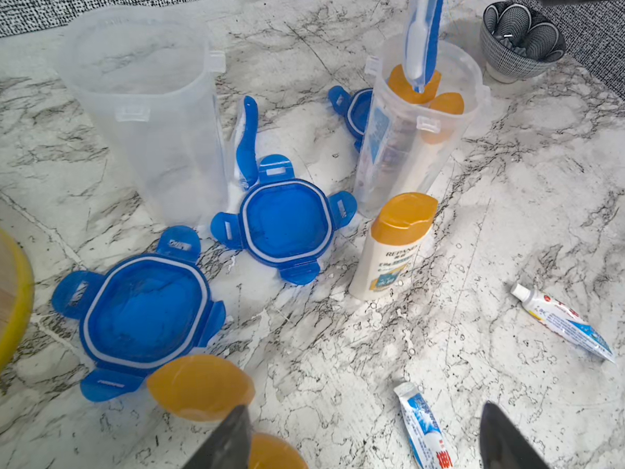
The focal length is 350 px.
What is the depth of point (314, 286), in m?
0.293
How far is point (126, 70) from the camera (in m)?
0.220
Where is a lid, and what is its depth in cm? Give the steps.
Location: (404, 220)
Edge pixels: (391, 245), (417, 192)
Span in pixels = sqrt((417 - 391)^2 + (245 - 192)^2) = 59 px
True span: about 3.4 cm
Distance = focal length * true span / span in pixels = 350 * 3.4 / 59 = 20.2 cm
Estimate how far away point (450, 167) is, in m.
0.388
